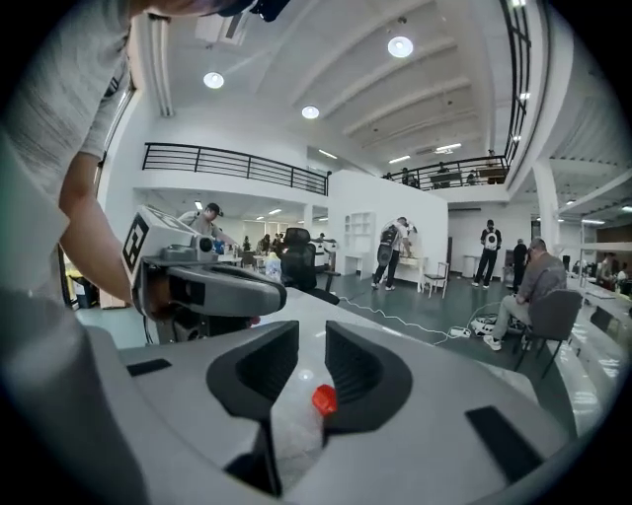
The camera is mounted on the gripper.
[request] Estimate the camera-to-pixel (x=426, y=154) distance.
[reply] Approximately 18.0 ft
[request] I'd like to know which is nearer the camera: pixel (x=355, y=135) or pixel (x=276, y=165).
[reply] Pixel (x=276, y=165)
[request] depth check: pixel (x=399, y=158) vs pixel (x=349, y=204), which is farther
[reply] Pixel (x=399, y=158)
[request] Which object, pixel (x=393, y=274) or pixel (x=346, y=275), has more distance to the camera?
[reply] Pixel (x=346, y=275)
